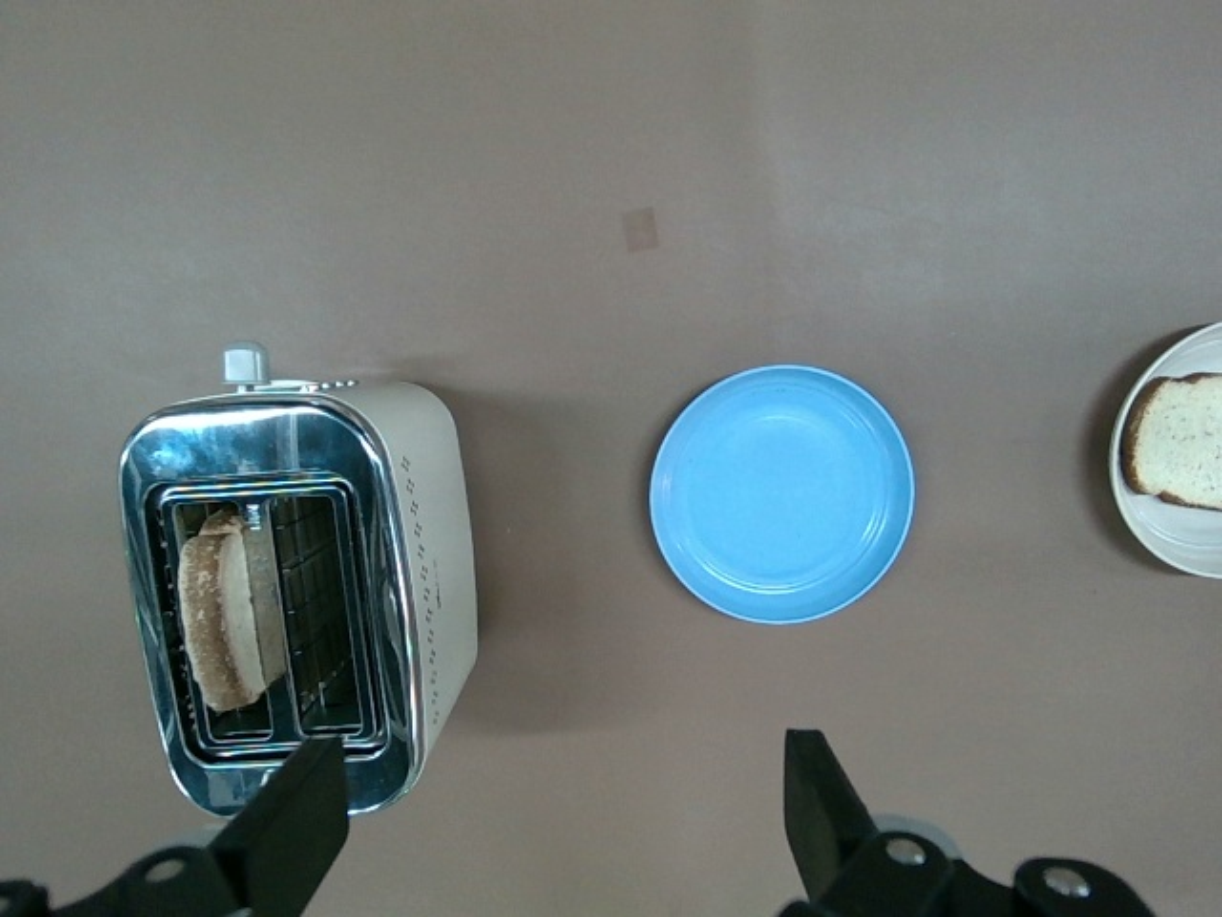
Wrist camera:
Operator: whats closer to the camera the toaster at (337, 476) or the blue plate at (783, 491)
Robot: toaster
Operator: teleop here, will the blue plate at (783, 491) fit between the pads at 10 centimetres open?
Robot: no
